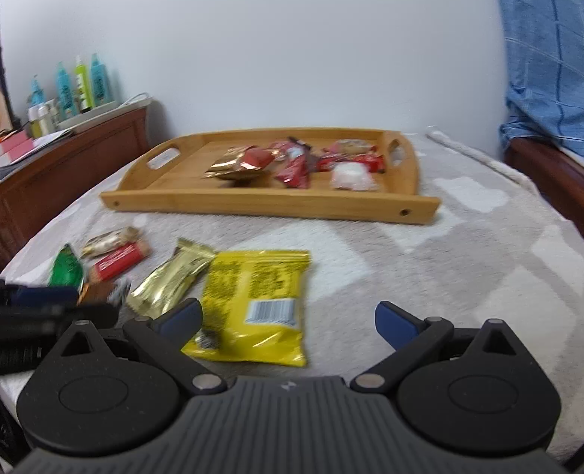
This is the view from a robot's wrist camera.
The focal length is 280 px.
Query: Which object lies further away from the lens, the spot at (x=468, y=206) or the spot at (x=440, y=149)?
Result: Looks like the spot at (x=440, y=149).
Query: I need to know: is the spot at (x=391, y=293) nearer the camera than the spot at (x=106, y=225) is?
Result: Yes
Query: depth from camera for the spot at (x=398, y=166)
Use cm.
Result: 28.3 cm, roughly.
